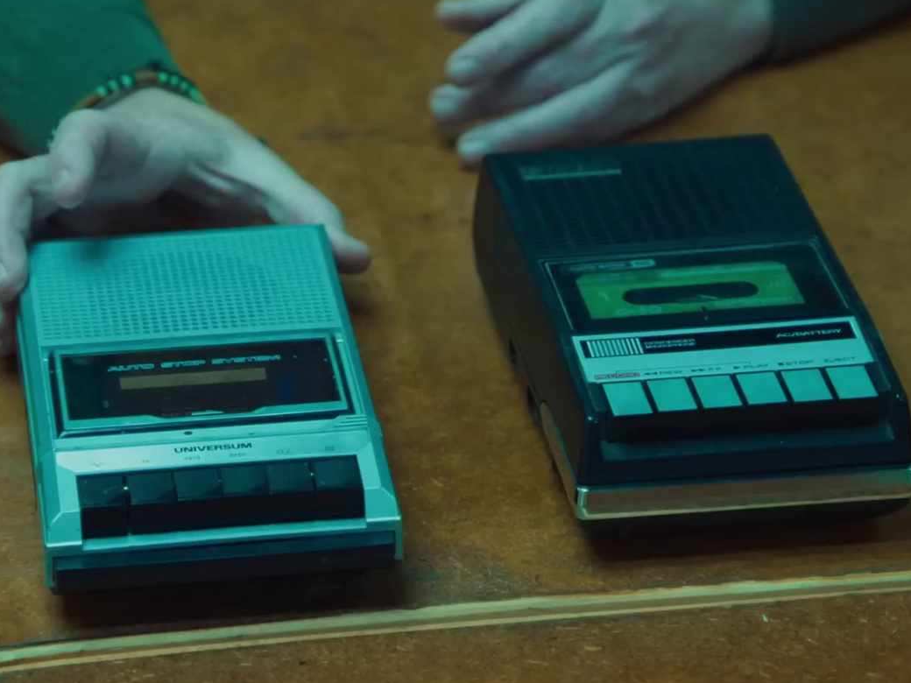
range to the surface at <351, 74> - 46.1 in.
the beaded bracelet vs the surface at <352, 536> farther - The beaded bracelet.
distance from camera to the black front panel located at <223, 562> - 32.9 in.
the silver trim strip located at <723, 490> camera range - 34.3 in.
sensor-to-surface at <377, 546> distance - 33.0 in.
